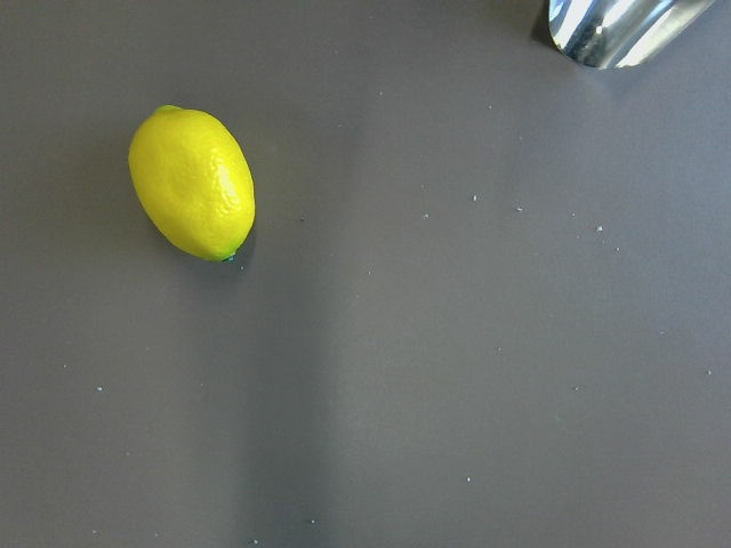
Compute the norm of the vector from the spot at 86,508 to the bright yellow oval lemon seen at 192,182. A rough figure will do.
=> ~27 cm
Are the camera and the bright yellow oval lemon seen at 192,182 separated by more than 60 cm? Return a boolean.
=> false
Does the spot at 86,508 fall at a range of less than 80 cm from the camera? Return a boolean.
=> true
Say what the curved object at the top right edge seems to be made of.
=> It seems to be made of polished metal.
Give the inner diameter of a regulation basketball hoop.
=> 18 inches (about 46 cm)
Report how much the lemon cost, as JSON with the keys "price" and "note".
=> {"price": null, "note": "The photo can't show what the lemon cost, so I can't tell."}
Estimate, in the real 3D scene, the distance from the spot at 433,226 to the spot at 115,448. A rough figure will do.
=> ~27 cm
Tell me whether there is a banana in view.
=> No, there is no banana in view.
